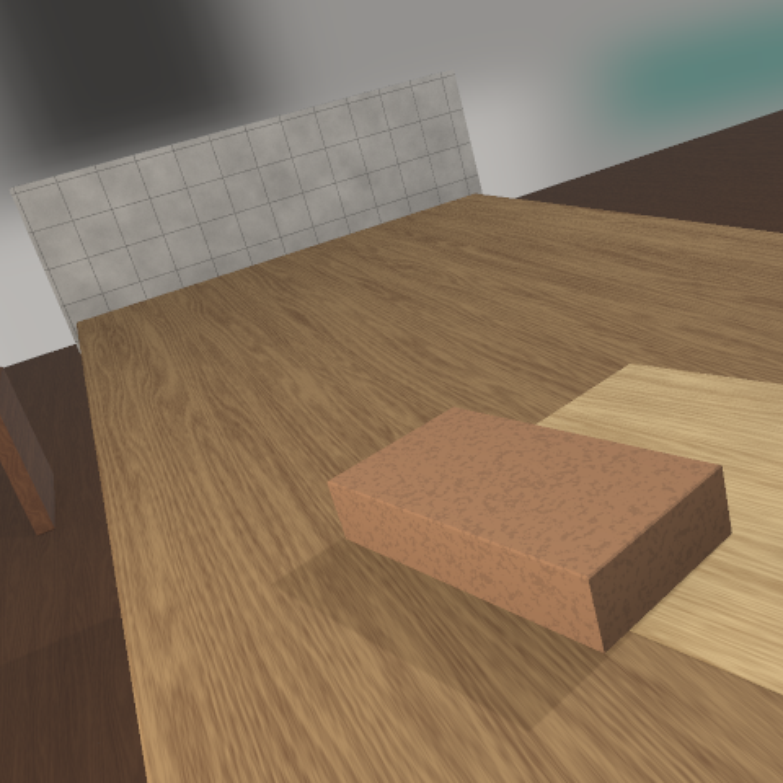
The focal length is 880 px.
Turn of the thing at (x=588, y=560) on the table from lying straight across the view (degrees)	52 deg
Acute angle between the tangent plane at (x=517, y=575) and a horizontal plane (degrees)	90 deg
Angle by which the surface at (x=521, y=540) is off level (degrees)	0 deg
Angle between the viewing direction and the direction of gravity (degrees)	70 deg
